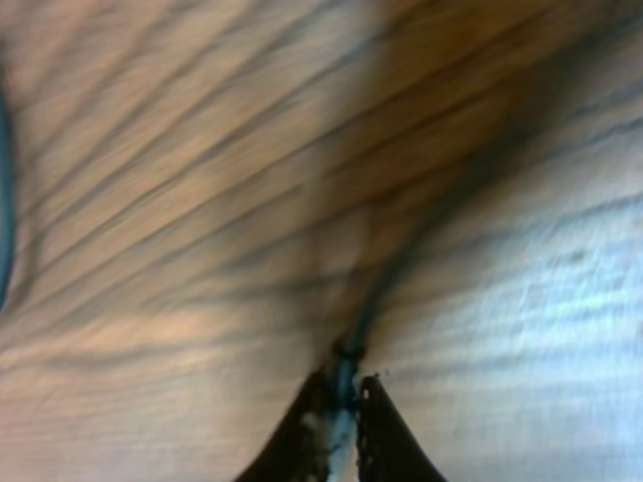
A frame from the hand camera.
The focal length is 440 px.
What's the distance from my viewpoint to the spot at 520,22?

6.1 cm

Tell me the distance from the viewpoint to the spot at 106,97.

9.0 cm

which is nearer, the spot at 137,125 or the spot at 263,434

the spot at 137,125

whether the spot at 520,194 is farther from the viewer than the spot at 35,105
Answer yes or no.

no

